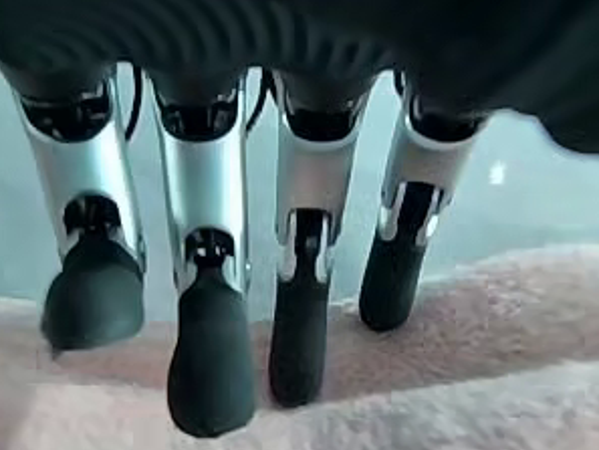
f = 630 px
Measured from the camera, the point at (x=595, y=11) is 5 cm away.
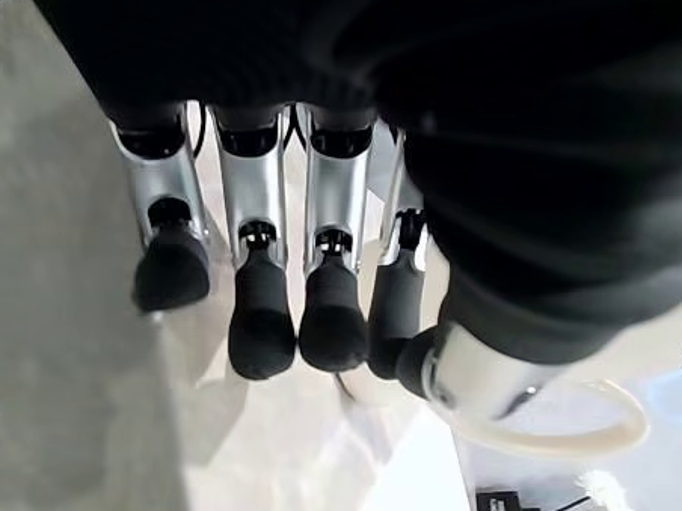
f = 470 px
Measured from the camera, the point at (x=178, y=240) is 12 cm away.
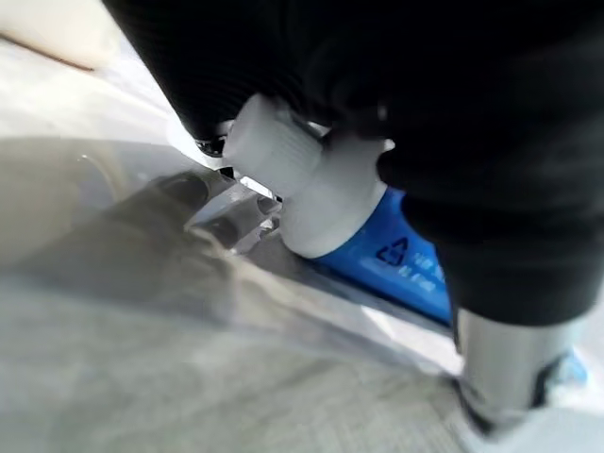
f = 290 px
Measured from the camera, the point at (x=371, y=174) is 9 cm away.
